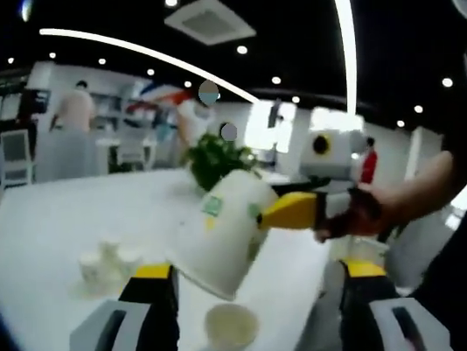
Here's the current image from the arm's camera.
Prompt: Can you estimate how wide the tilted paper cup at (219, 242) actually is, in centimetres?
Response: 5.0

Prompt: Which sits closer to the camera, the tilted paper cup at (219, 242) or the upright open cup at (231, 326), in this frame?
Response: tilted paper cup

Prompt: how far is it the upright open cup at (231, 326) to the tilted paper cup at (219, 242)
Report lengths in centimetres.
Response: 17.7

